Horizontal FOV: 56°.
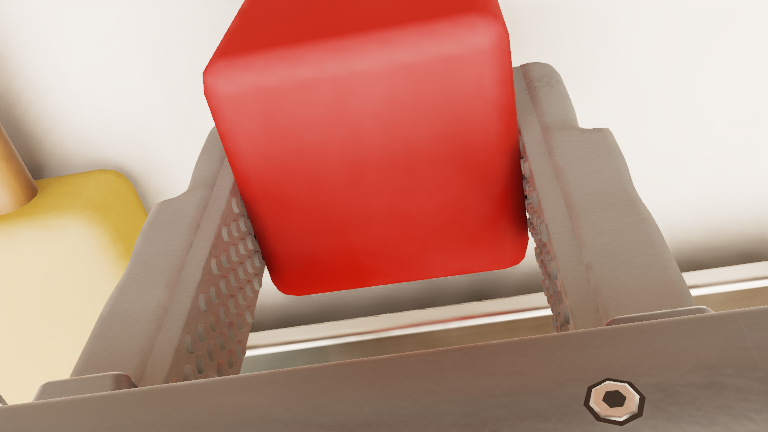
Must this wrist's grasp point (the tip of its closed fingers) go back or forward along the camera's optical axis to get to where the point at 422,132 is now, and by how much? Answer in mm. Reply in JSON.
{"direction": "back", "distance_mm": 36}

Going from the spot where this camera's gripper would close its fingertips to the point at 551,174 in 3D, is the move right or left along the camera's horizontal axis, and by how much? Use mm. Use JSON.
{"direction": "right", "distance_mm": 25}

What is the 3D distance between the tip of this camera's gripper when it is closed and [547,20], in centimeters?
5.6

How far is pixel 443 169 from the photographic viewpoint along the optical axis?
0.392 feet

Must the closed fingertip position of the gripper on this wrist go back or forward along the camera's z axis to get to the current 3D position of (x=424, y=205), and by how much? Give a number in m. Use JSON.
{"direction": "back", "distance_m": 0.028}

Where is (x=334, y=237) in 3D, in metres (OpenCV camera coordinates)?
(-0.009, 0.004, 0.128)

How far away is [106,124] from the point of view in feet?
0.643

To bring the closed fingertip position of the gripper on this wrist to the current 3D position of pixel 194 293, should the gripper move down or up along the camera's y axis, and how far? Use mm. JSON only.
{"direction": "down", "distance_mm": 29}

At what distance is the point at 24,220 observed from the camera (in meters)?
0.183

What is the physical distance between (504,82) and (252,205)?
48mm

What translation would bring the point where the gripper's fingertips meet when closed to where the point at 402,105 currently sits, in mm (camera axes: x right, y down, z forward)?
(2, 0, -39)

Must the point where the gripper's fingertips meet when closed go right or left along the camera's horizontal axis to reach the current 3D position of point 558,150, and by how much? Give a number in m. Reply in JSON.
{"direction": "right", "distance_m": 0.027}

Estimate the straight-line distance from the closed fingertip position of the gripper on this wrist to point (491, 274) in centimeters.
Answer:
8.8

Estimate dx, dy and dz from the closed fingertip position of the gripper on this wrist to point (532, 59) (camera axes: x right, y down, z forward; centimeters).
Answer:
(3.7, -2.2, 3.1)

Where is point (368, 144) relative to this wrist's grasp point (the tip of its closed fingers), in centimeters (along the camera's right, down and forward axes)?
(-0.3, 0.6, -3.5)

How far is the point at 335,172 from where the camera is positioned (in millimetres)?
120

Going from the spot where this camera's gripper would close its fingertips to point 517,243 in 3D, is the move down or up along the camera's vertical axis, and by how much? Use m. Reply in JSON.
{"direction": "down", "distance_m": 0.023}

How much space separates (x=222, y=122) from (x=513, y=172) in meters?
0.049

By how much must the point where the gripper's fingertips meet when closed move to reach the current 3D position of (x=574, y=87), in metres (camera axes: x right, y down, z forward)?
(0.049, -0.016, 0.035)

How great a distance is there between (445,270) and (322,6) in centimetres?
5.2
